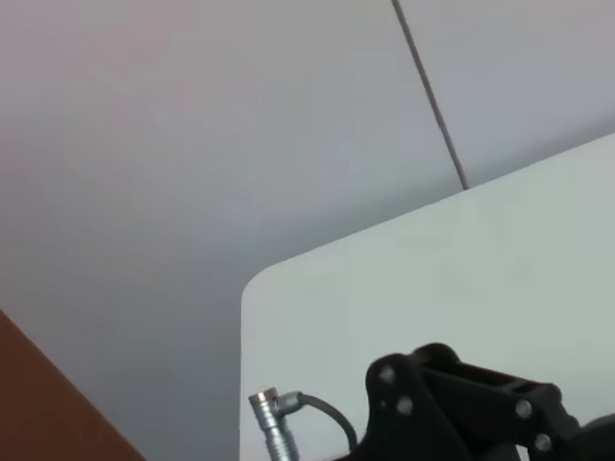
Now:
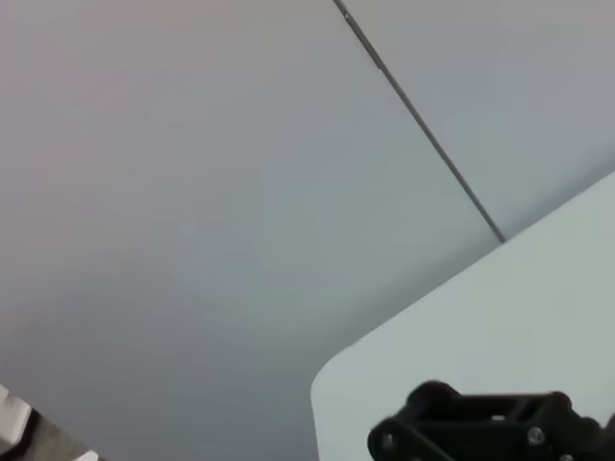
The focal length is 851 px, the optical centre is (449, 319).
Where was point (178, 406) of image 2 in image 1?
[99, 281]
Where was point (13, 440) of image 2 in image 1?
out of view
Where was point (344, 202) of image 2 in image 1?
[317, 111]
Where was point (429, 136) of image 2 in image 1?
[417, 64]
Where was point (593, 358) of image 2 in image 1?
[536, 324]
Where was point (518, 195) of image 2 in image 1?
[491, 145]
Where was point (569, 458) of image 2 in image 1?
[546, 439]
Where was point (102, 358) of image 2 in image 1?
[28, 215]
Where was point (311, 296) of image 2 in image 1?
[261, 199]
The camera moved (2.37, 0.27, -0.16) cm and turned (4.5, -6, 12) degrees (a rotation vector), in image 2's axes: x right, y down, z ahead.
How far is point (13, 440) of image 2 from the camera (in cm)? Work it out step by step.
In image 1: out of view, so can't triangulate
Estimated depth ~ 252.5 cm
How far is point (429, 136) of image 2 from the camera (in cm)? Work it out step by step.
In image 1: (417, 64)
Lens distortion: small
With the camera's turn undone = (417, 64) rotated by (-4.5, 6, -12) degrees = (461, 138)
Shift in x = 461 - 429 = 32 px
Pixels from centre = 461 - 449 = 12 px
Depth = (focal length * move right - pixels from centre * move ahead) / shift = (851 * 2.37 - 12 * (-0.16)) / 32 = (2016.87 - (-1.92)) / 32 = 2018.79 / 32 = 63.1 cm
